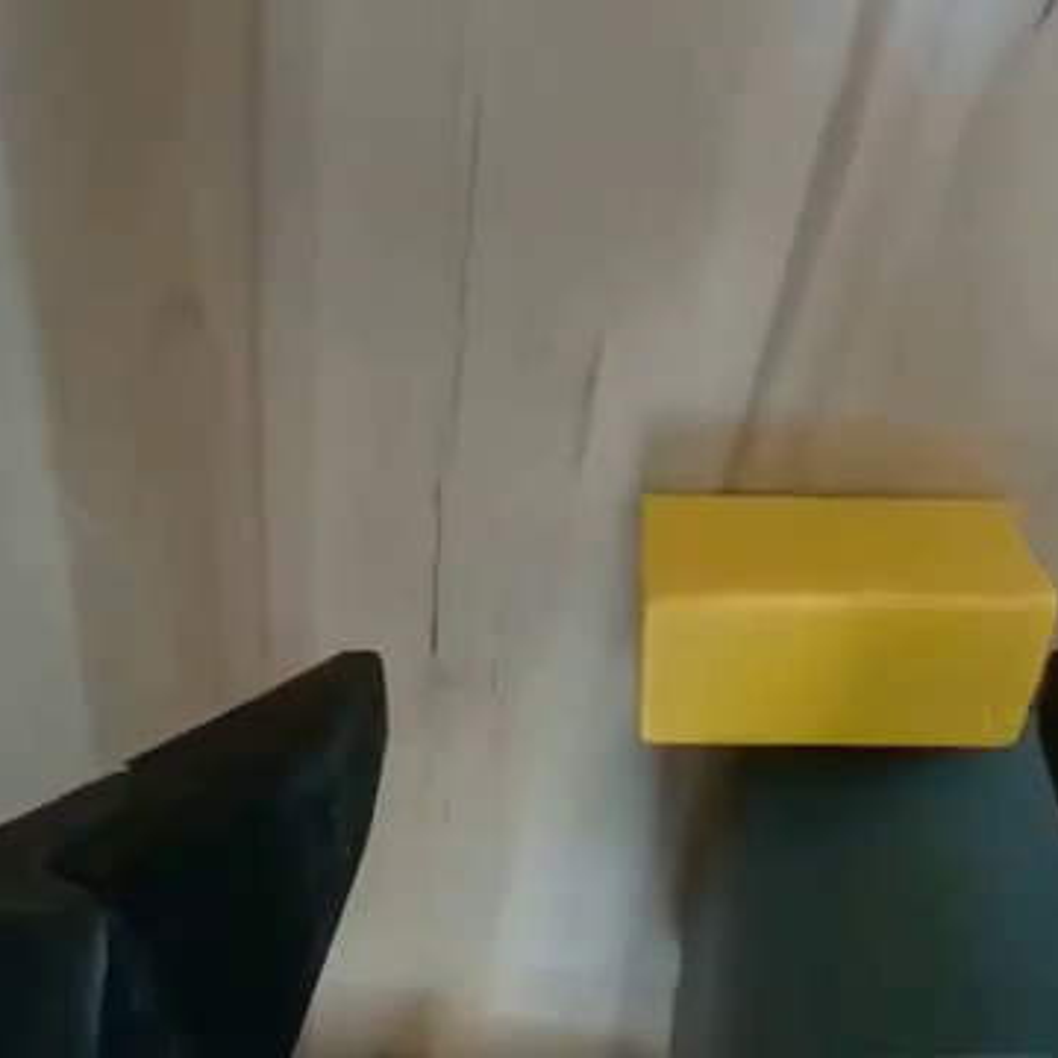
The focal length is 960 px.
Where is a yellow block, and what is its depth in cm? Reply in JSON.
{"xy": [844, 621], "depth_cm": 13.7}
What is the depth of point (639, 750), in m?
0.19
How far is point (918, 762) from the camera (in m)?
0.15
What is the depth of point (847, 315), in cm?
14.4
